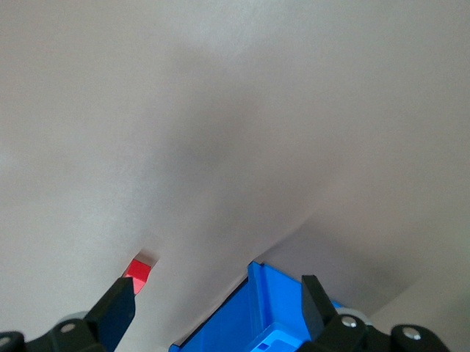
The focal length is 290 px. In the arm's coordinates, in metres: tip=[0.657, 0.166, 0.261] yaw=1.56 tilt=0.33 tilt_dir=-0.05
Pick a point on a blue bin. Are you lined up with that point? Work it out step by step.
Blue bin: pixel (260, 319)
Spot straight below the gripper: (228, 138)
Offset right in the picture: about 0.041 m
Offset up in the picture: about -0.223 m
Picture right, in the arm's axes = (cos(yaw), sin(yaw)) = (cos(1.56), sin(1.56)) = (0.011, 1.000)
Picture up, in the arm's axes = (-sin(yaw), cos(yaw)) = (-1.000, 0.011)
Move = offset right * picture right + offset up * picture up = 0.041 * (0.011, 1.000) + (-0.223) * (-1.000, 0.011) = (0.223, 0.039) m
New position = tip + move = (0.657, 0.166) + (0.223, 0.039) = (0.880, 0.205) m
Distance to move = sqrt(0.223^2 + 0.039^2) = 0.226 m
Lined up (within 0.02 m)? 0.226 >= 0.02, so no
